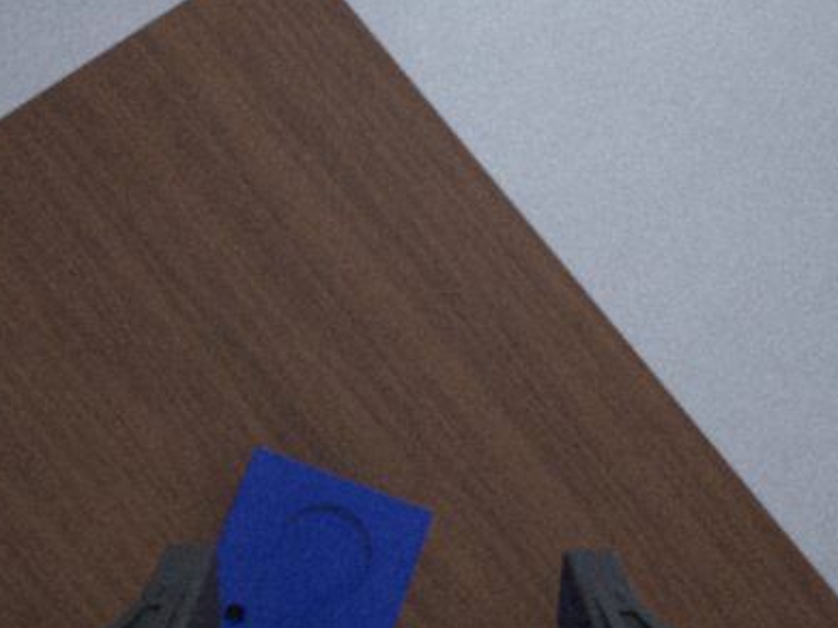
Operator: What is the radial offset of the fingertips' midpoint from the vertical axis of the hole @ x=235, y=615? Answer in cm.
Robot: 5 centimeters.
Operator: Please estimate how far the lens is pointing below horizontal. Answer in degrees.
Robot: 76°.
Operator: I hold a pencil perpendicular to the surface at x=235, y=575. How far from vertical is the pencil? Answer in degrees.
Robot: 0°.
